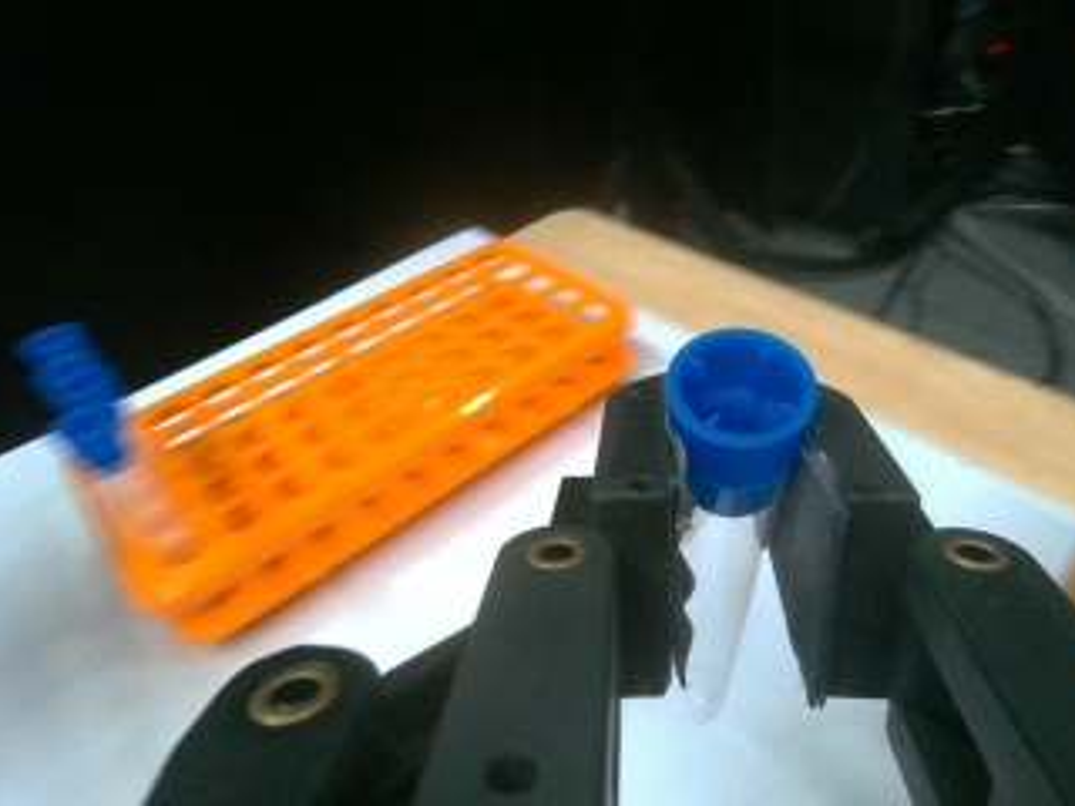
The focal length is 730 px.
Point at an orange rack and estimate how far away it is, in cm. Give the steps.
Location: (307, 444)
Edge pixels: (115, 566), (574, 279)
Apparent span = sqrt((574 - 115)^2 + (566 - 279)^2) = 541 px
Real span ≈ 23.8 cm
Depth = focal length * real span / apparent span = 730 * 23.8 / 541 = 32.1 cm
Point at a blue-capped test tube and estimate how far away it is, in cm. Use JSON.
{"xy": [744, 391], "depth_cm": 7.5}
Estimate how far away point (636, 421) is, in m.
0.08
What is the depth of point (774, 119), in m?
1.41
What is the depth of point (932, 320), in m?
1.46
